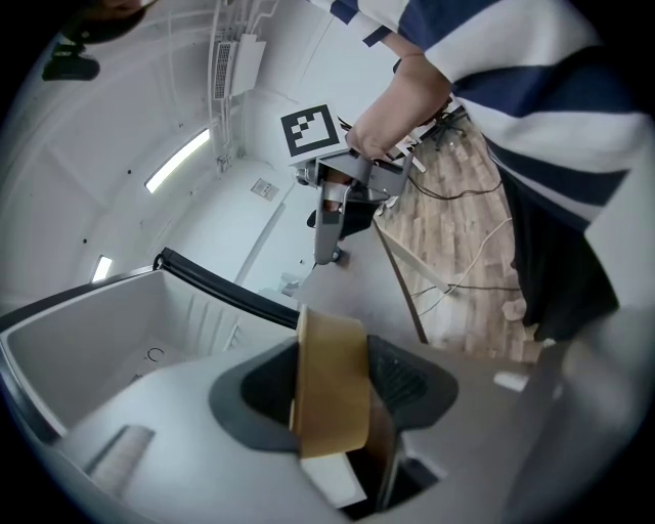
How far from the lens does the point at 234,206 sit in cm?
302.1

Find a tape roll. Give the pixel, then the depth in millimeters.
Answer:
[330, 383], 77 millimeters

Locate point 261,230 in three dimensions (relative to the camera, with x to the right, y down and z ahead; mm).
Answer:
(-1520, -679, 3226)

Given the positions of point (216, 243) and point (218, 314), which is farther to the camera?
point (216, 243)

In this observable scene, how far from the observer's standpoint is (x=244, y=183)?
318.3 centimetres

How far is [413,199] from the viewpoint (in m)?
1.61

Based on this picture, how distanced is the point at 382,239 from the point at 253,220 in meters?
3.44

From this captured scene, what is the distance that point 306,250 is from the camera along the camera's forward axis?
3.68 m

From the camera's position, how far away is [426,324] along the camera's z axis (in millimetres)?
883

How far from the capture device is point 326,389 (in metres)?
0.07

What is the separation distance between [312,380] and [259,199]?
12.953ft

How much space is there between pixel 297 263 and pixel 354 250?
3129 millimetres

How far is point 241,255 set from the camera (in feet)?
9.64

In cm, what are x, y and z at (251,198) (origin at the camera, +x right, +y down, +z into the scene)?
(-183.3, -147.6, 322.2)

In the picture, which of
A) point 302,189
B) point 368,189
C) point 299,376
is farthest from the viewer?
point 302,189

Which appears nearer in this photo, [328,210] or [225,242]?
[328,210]

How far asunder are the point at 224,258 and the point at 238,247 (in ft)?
1.23

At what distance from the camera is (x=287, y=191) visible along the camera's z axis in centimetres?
366.0
